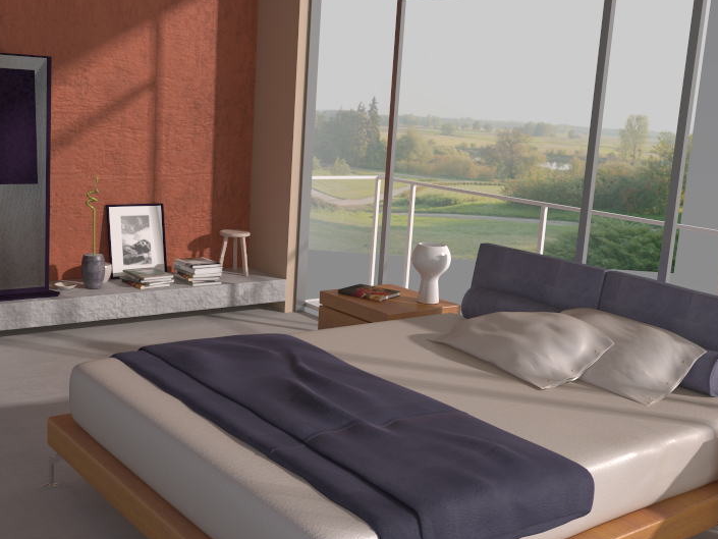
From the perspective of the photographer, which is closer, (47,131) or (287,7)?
(47,131)

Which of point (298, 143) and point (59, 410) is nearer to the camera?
point (59, 410)

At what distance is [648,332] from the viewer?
394cm

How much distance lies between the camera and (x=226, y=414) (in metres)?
3.16

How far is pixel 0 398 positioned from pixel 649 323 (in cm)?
336

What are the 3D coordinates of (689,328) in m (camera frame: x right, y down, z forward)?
(1.46, 0.26, 4.03)

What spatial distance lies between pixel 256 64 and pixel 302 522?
539 centimetres

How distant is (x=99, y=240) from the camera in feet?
22.0

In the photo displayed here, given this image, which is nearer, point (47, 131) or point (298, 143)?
point (47, 131)

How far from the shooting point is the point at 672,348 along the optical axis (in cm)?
385

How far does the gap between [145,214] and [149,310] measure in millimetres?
849

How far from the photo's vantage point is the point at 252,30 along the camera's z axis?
7.18 m

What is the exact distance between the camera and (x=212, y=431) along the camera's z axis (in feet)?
9.98

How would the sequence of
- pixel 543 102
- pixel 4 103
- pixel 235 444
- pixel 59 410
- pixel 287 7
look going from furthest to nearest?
pixel 543 102 → pixel 287 7 → pixel 4 103 → pixel 59 410 → pixel 235 444

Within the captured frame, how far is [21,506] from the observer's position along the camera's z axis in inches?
142

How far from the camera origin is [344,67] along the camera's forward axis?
23.4 meters

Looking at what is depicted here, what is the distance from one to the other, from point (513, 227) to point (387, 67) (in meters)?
5.34

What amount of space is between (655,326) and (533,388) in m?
0.68

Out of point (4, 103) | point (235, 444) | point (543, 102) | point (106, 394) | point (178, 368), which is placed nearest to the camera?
point (235, 444)

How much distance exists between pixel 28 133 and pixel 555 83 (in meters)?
19.3

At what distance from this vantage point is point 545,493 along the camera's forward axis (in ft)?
9.19

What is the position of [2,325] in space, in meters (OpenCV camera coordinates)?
(-2.31, 0.36, 5.78)

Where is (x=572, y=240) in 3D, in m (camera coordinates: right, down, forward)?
(5.66, -0.75, 24.08)
